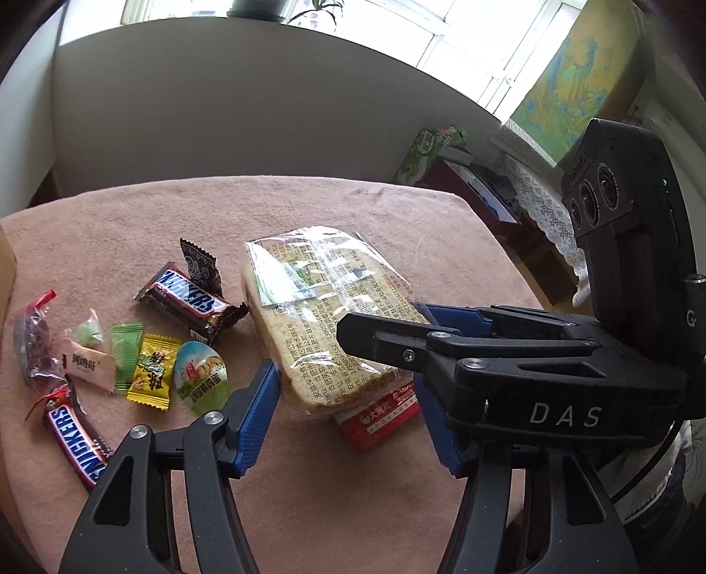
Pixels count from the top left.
Does the camera see the egg-shaped packet at <203, 371> from a shorter distance than the green carton at <424, 155>? True or false?

True

Does the camera see the yellow candy at <152, 373> from a shorter distance than the red snack packet at <380, 417>? True or false?

True

Does the camera see pixel <188, 239> from a shorter distance than pixel <473, 95>? True or false?

True

Does the camera see pixel <219, 334> from a shorter distance than pixel <489, 197>? True or false?

True

